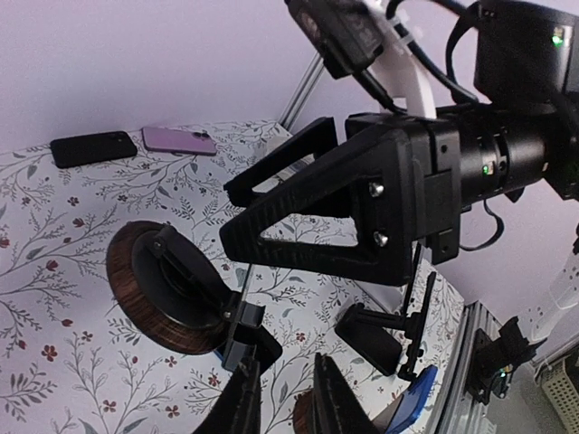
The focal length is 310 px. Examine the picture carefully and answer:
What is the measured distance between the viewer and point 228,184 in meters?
0.18

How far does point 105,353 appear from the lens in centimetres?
25.2

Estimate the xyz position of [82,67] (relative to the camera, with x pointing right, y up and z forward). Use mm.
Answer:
(-307, 219, 359)

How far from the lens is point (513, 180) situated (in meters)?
0.14

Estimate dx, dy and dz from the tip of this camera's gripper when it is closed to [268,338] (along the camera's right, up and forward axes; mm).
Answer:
(-22, -99, 254)

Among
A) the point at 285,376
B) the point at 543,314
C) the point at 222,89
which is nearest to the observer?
the point at 285,376

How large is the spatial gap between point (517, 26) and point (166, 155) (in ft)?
1.74

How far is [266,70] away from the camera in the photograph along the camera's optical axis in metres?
0.67

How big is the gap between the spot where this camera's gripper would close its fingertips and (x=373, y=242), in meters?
0.06

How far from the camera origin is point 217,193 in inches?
20.15

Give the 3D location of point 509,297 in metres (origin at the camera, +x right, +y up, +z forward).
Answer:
(0.576, -0.218, 0.633)

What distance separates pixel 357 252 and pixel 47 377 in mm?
301

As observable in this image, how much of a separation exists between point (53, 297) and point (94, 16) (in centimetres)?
37.2

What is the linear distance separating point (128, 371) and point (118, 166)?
0.32 m

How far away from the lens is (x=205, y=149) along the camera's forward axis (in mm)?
577

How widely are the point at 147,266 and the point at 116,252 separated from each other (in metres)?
0.02

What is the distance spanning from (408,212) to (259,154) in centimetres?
59.0

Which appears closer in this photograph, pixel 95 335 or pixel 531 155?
pixel 531 155

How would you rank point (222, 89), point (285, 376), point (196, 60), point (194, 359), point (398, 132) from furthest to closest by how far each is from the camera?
point (222, 89), point (196, 60), point (285, 376), point (194, 359), point (398, 132)

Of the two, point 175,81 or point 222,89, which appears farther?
point 222,89

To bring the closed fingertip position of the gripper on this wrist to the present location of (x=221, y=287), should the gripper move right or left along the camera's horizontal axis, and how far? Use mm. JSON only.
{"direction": "left", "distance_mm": 39}

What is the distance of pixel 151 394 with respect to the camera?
0.811ft

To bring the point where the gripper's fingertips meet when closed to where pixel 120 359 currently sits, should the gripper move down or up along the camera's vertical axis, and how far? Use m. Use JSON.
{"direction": "down", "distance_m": 0.096}

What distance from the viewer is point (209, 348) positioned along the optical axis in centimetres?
15.8

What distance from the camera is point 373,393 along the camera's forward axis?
36.1 centimetres

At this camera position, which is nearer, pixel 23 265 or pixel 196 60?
pixel 23 265

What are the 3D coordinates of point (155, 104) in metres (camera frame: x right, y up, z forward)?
(-0.248, 0.204, 0.522)
